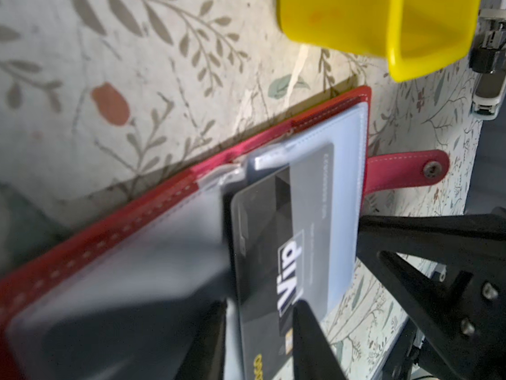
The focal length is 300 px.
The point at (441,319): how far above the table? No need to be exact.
The point at (441,319) is 5 centimeters above the table.
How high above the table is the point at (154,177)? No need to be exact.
The point at (154,177) is 0 centimeters above the table.
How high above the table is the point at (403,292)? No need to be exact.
Relative to the table, the height of the point at (403,292) is 4 centimeters.
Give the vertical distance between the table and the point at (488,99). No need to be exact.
The point at (488,99) is 2 centimeters above the table.
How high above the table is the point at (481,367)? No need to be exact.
Relative to the table, the height of the point at (481,367) is 7 centimeters.
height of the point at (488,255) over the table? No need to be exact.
Measured up from the table, the point at (488,255) is at 6 centimeters.
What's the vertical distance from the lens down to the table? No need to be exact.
The camera is 7 centimeters above the table.
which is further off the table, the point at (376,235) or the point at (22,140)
The one that's higher is the point at (376,235).
